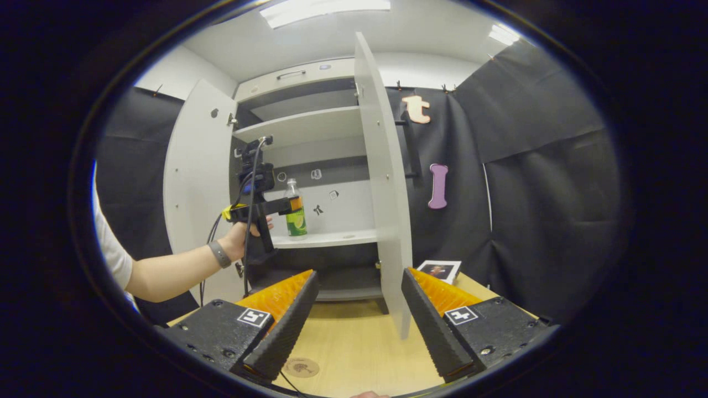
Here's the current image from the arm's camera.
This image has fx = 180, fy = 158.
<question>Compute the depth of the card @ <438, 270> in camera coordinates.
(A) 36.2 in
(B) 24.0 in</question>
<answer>(B)</answer>
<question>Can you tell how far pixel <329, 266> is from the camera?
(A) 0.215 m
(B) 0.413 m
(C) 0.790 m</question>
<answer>(C)</answer>
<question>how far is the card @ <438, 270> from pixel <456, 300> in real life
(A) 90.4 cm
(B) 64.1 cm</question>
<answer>(B)</answer>
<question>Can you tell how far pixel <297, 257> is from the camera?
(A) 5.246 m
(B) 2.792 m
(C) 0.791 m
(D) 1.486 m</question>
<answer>(C)</answer>
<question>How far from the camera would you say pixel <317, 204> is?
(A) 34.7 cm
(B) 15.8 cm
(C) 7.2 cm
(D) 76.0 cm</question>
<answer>(D)</answer>
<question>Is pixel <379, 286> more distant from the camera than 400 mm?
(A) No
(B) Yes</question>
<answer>(B)</answer>
